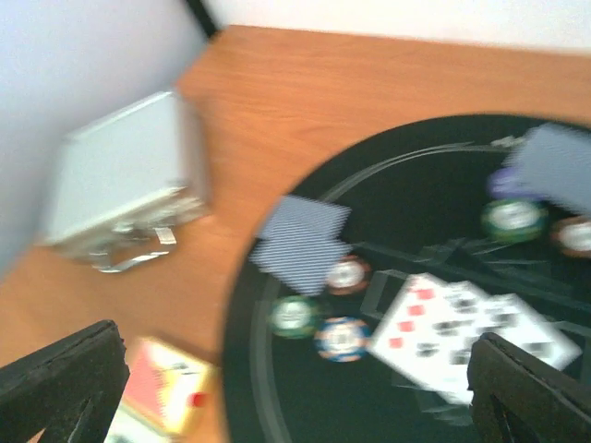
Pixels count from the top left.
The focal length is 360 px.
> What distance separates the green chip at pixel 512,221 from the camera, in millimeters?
324 mm
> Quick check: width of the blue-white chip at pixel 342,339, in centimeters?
5.0 cm
